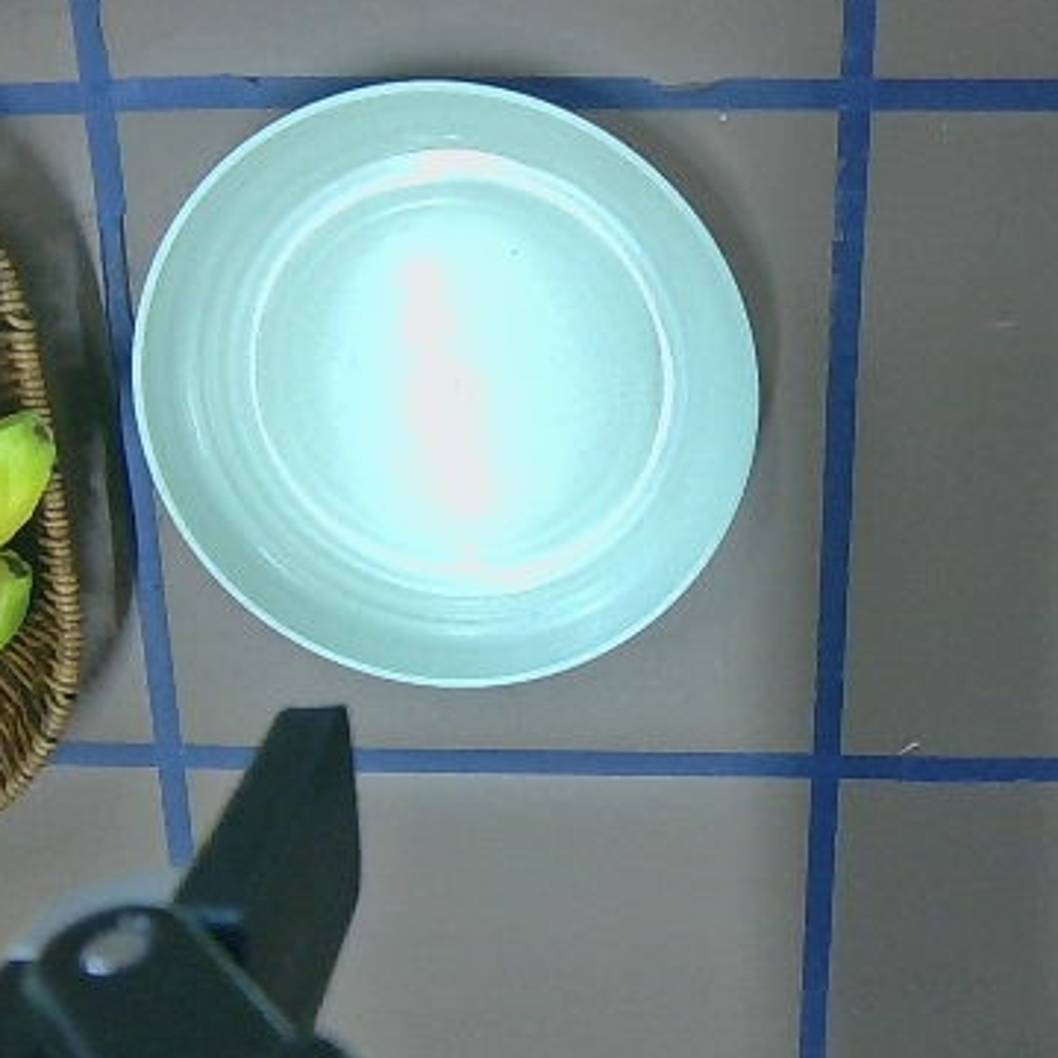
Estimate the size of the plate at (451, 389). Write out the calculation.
Physical size ≈ 19.5 cm
Edges: (133, 383), (756, 383)
Size in the image = 756 - 133 = 623 px
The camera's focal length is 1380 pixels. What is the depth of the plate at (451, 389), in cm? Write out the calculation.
Depth = focal length × physical size / size in the image = 1380 × 19.5 / 623 = 43.2 cm
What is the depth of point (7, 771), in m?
0.461
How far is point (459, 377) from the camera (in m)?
0.447
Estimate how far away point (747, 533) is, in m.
0.469
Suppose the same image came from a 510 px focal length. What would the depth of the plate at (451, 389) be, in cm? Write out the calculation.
Depth = focal length × physical size / size in the image = 510 × 19.5 / 623 = 16.0 cm
